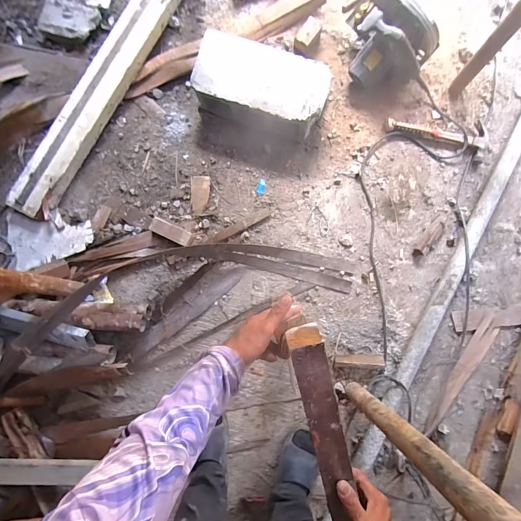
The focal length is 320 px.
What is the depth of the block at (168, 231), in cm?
97.6
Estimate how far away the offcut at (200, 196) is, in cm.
101.9
